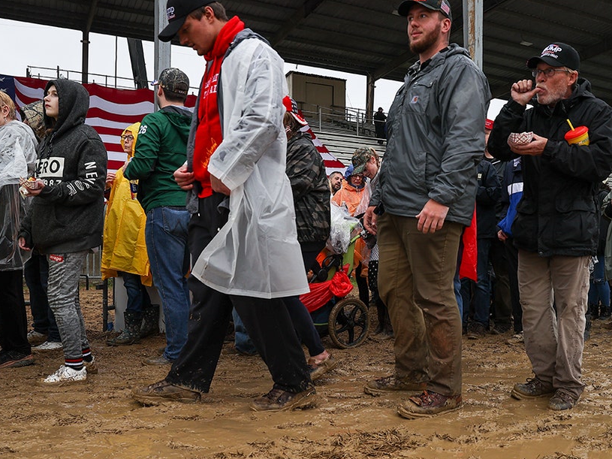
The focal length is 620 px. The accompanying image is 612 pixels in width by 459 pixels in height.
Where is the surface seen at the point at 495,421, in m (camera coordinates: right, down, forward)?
(0.90, 0.91, 2.90)

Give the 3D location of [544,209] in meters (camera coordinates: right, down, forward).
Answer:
(1.26, -0.11, 3.22)

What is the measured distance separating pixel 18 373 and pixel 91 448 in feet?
6.46

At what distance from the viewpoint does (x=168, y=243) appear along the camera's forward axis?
422 centimetres

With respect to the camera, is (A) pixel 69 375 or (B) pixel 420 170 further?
(A) pixel 69 375

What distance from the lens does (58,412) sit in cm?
310

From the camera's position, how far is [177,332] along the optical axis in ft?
14.0

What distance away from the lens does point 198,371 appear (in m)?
3.19

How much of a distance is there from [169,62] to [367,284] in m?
4.39

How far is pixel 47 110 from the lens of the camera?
4.12m

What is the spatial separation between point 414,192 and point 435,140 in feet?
0.94

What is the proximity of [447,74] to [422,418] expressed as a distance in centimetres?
168

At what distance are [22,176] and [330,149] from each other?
16031 millimetres

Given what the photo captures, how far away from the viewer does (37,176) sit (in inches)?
164

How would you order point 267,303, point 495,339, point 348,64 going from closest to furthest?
point 267,303, point 495,339, point 348,64

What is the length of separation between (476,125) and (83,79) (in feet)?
61.0

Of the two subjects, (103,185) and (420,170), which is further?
(103,185)

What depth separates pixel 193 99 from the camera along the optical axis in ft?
24.9

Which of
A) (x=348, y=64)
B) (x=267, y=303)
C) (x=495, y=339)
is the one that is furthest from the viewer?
(x=348, y=64)

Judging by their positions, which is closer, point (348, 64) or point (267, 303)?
point (267, 303)

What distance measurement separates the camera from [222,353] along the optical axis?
4743 mm

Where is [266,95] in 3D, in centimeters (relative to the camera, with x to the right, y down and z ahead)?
(-18, -62, 291)

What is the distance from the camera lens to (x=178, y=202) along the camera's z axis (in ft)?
13.7
